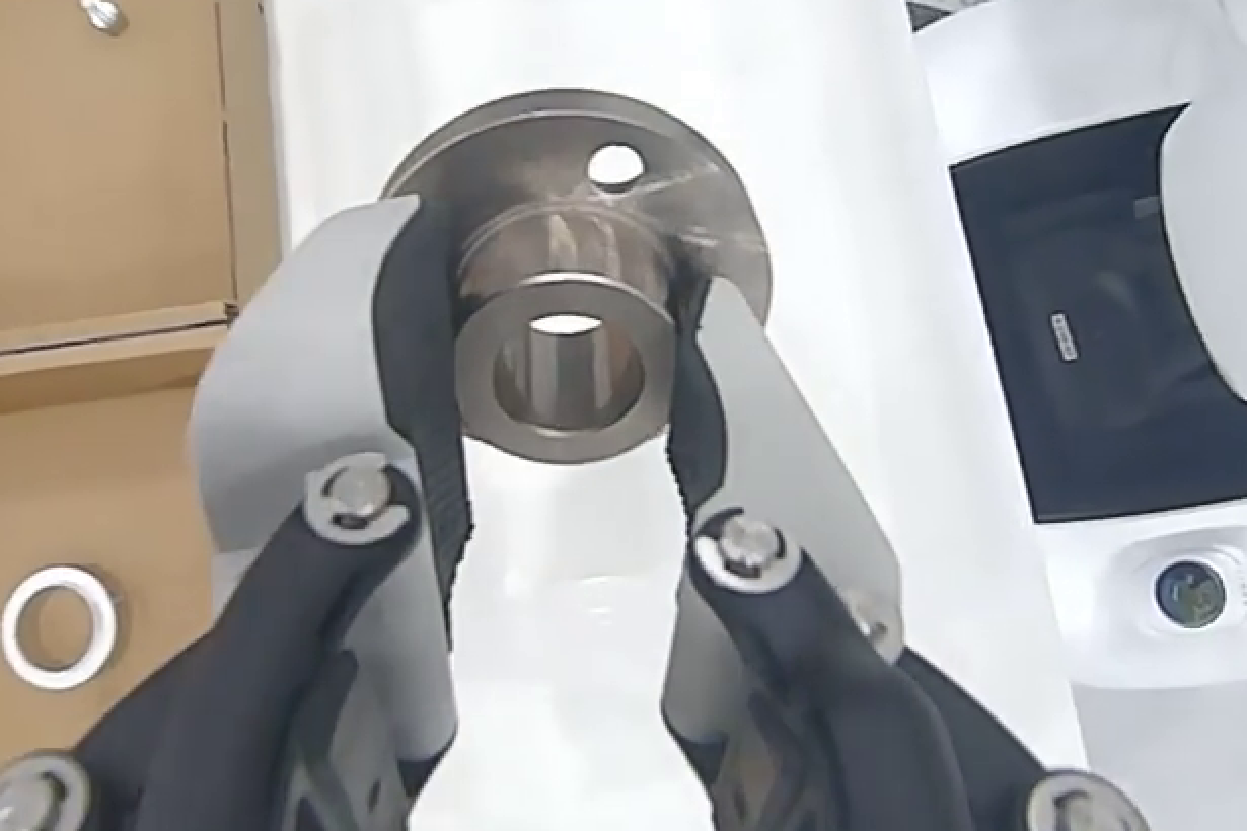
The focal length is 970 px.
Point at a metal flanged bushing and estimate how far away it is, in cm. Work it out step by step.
Position in the image: (578, 207)
Edge pixels: (536, 94), (647, 438)
Span in the image = sqrt((647 - 536)^2 + (438 - 94)^2) = 361 px
Physical span ≈ 5.0 cm
Distance = focal length * physical span / span in the image = 970 * 5.0 / 361 = 13.4 cm
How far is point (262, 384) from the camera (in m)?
0.10
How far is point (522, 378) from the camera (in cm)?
14.1
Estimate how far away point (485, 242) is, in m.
0.13
